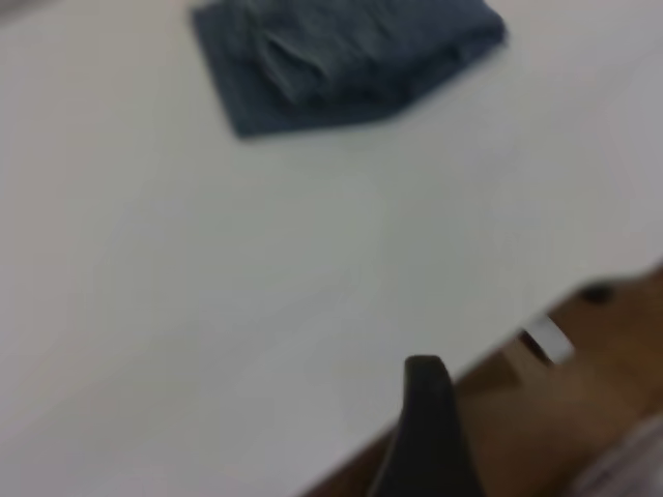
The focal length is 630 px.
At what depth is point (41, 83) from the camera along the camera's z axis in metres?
0.62

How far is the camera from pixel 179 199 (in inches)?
21.69

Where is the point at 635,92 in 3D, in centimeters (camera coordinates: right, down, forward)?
(28.8, -15.8, 62.2)

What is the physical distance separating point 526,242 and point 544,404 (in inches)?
38.87

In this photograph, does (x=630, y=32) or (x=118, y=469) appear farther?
(x=630, y=32)

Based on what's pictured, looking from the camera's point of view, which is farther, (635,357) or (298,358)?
(635,357)

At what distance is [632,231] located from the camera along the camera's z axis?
21.27 inches

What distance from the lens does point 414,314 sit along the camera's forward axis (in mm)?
499

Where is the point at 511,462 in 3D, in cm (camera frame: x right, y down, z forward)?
(35.9, 43.1, 133.0)

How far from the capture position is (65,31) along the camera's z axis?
26.01 inches

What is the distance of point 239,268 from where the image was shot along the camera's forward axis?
1.696 feet

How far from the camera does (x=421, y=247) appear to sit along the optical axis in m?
0.53

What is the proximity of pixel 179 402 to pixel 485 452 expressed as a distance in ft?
3.36

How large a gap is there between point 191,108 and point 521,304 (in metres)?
0.35

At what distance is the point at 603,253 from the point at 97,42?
0.53m

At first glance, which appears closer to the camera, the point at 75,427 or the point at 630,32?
the point at 75,427

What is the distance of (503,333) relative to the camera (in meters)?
0.49
